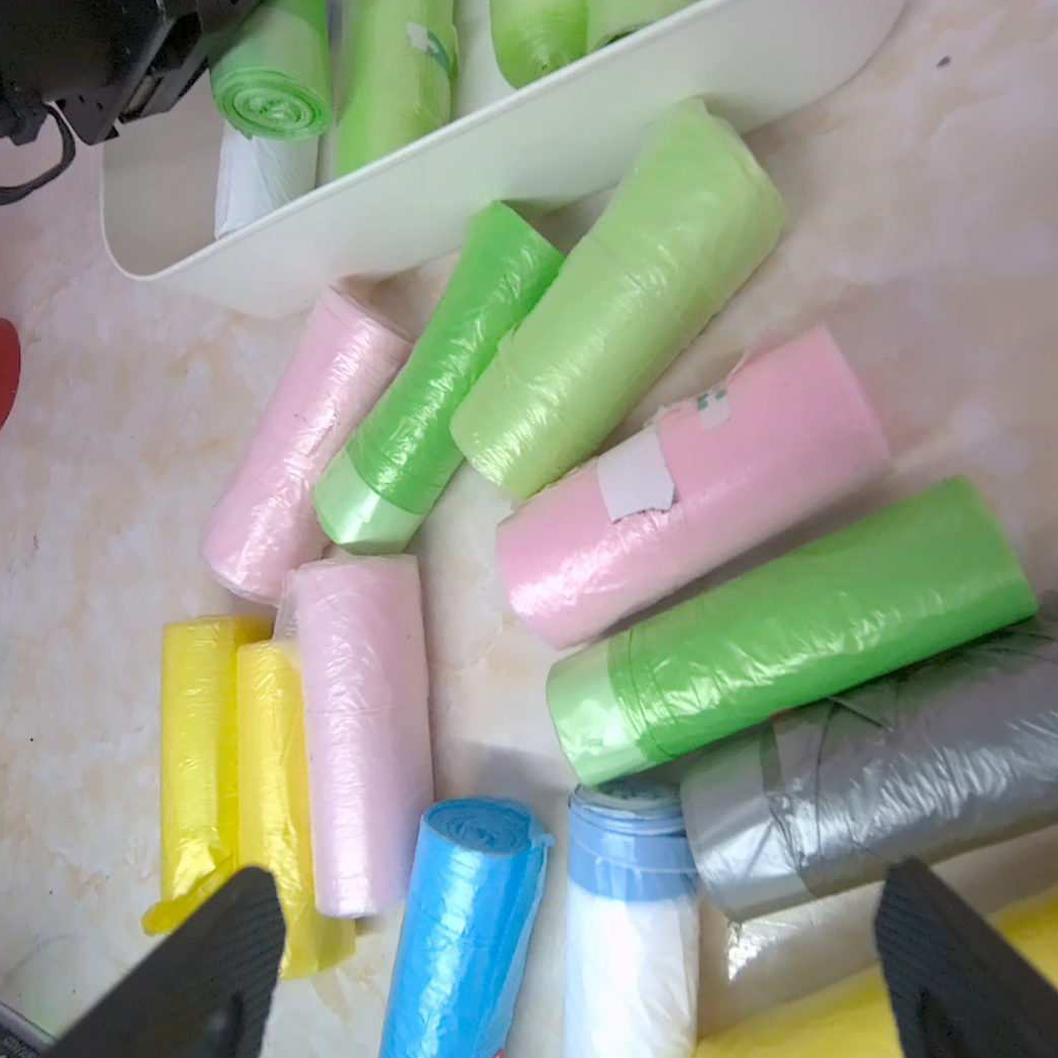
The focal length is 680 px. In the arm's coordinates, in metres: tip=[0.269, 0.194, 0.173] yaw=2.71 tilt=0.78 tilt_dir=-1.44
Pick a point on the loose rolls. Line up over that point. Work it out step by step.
Loose rolls: pixel (790, 633)
Spot straight below the gripper: (765, 767)
Gap right in the picture ≈ 0.009 m
Gap up in the picture ≈ 0.037 m
Picture right, in the arm's axes = (cos(yaw), sin(yaw)) = (cos(2.71), sin(2.71)) = (-0.908, 0.418)
Picture up, in the arm's axes = (-sin(yaw), cos(yaw)) = (-0.418, -0.908)
Move = gap right × picture right + gap up × picture up = 0.009 × (-0.908, 0.418) + 0.037 × (-0.418, -0.908) = (-0.024, -0.030) m
New position = tip + move = (0.269, 0.194) + (-0.024, -0.030) = (0.245, 0.164) m
Distance to move = √((-0.024)² + (-0.030)²) = 0.038 m
Lined up before moving (within 0.02 m)? 0.038 ≥ 0.02, so no
